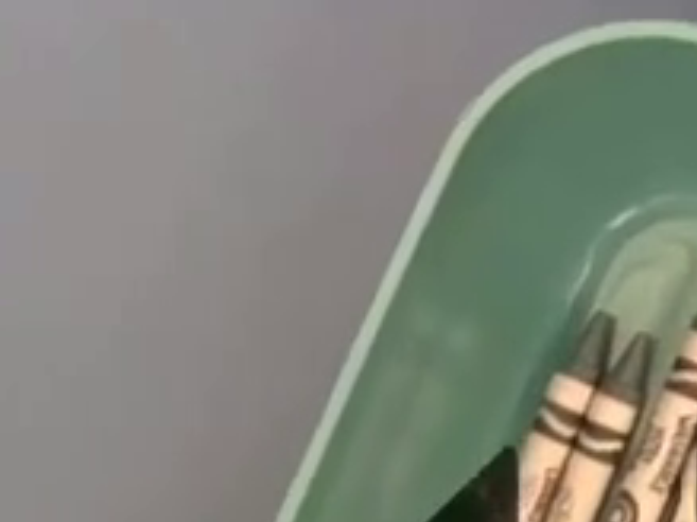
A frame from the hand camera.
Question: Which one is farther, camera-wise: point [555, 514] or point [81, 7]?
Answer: Point [81, 7]

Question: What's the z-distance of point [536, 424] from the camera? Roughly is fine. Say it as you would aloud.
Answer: Eighteen centimetres

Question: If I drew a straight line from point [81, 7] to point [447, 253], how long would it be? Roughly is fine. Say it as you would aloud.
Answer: Thirteen centimetres

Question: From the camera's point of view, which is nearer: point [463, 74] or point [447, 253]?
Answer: Point [447, 253]

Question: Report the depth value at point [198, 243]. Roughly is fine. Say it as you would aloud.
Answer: Twenty-two centimetres

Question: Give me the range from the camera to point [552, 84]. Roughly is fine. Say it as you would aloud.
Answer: Fourteen centimetres

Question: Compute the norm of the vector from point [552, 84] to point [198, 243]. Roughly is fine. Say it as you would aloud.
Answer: Eleven centimetres

